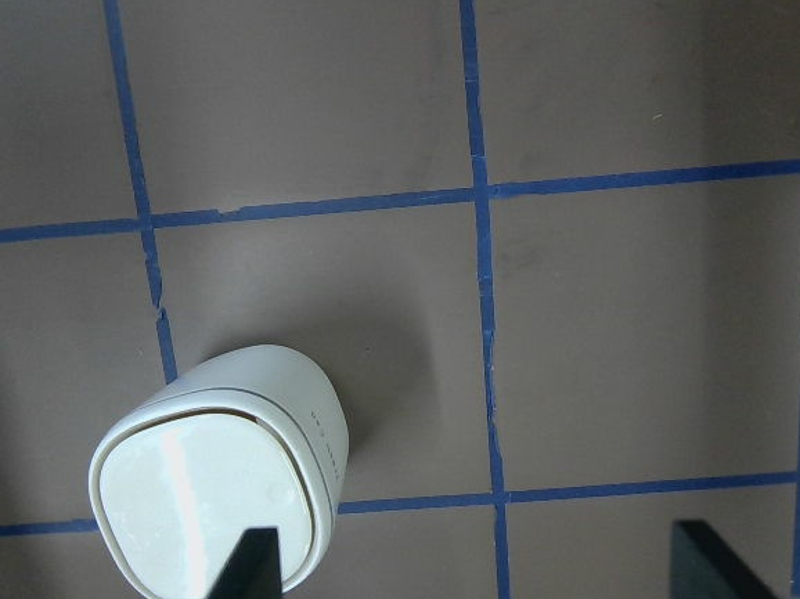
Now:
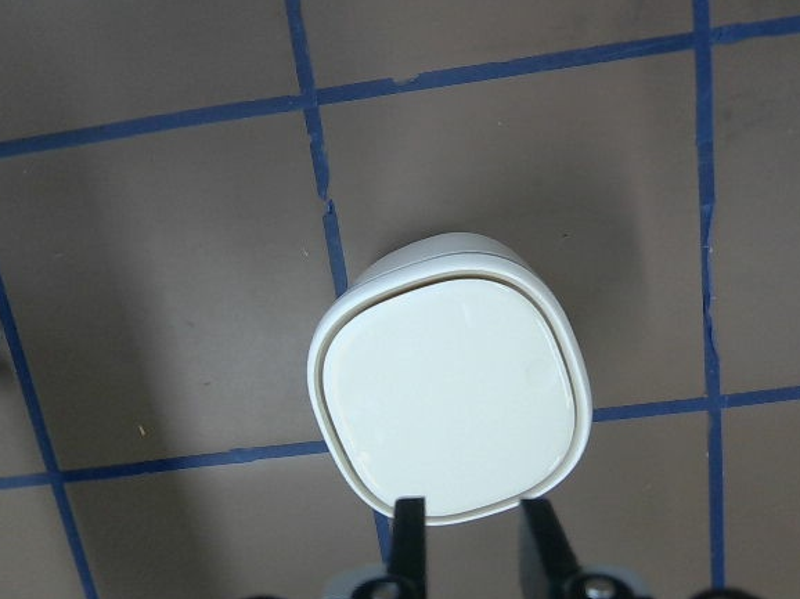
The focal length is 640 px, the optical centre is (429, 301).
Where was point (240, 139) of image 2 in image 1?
[83, 252]
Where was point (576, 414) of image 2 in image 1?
[313, 528]
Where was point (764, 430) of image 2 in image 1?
[544, 524]
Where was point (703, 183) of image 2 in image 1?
[485, 312]
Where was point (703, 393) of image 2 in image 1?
[489, 489]
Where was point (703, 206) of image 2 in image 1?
[485, 331]
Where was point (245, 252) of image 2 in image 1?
[87, 348]
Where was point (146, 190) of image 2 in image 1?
[0, 290]
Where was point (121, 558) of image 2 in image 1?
out of view
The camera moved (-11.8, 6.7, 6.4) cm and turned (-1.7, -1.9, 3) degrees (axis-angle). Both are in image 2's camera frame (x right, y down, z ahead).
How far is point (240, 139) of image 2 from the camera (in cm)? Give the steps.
Same point in image 1: (83, 252)
Lens distortion: small
Corrected for the turn = (83, 252) rotated by (1.7, 1.9, -3) degrees = (107, 251)
Disparity in x = 107 - 240 = -133 px
Pixels from centre = 107 - 429 = -322 px
Depth = (focal length * move right - pixels from centre * move ahead) / disparity = (640 * (-11.8) - (-322) * 6.4) / (-133) = (-7552 - (-2060.8)) / (-133) = -5491.2 / (-133) = 41.3 cm
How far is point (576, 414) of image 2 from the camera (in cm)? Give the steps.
Same point in image 1: (313, 528)
Lens distortion: small
Corrected for the turn = (313, 528) rotated by (1.7, 1.9, -3) degrees = (347, 511)
Disparity in x = 347 - 576 = -229 px
Pixels from centre = 347 - 429 = -82 px
Depth = (focal length * move right - pixels from centre * move ahead) / disparity = (640 * (-11.8) - (-82) * 6.4) / (-229) = (-7552 - (-524.8)) / (-229) = -7027.2 / (-229) = 30.7 cm
